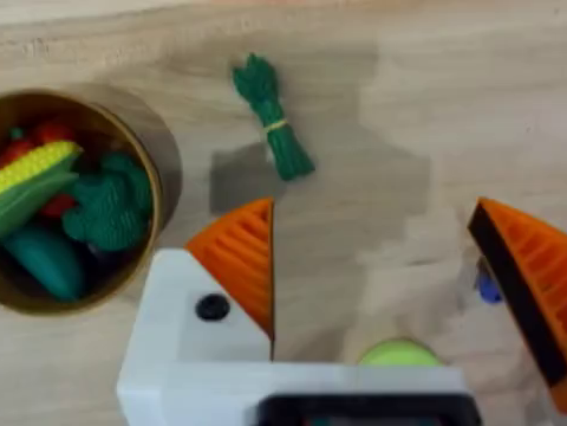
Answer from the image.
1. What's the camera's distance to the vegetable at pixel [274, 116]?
13.1 inches
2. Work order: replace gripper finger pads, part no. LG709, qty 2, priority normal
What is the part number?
LG709
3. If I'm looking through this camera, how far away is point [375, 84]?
14.1 inches
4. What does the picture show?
A gripper with orange fingers is over a table with a round container of toy vegetables, a green bundle and a few other small items.
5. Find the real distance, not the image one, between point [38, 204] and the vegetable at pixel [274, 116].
6.9 inches
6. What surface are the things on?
They are on a pale, wood-grained surface.
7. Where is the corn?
In the round container
